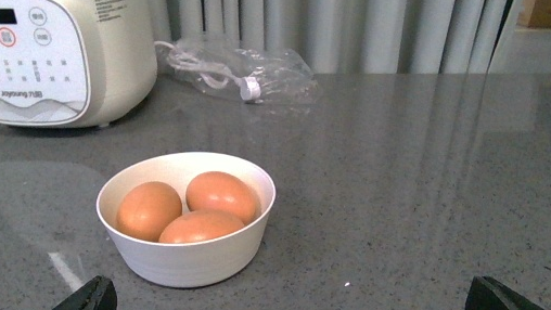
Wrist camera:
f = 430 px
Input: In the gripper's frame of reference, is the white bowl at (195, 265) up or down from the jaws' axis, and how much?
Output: 9.4 cm down
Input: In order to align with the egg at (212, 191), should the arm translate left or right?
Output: left
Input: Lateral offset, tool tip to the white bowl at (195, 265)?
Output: 3.9 cm left
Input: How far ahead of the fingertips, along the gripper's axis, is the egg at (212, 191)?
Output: 18.4 cm
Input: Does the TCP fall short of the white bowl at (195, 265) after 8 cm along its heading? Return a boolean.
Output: true
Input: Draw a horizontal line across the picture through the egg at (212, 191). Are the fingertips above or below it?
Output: below
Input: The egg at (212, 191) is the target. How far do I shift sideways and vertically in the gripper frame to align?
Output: 3.4 cm left, 8.0 cm down
